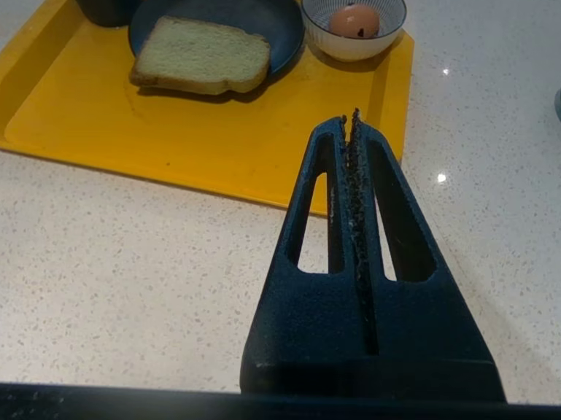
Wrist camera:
[request] What does the pale green bread at (202, 57) measure across?
a) 42.9 centimetres
b) 76.4 centimetres
c) 13.5 centimetres
d) 24.1 centimetres
[reply] c
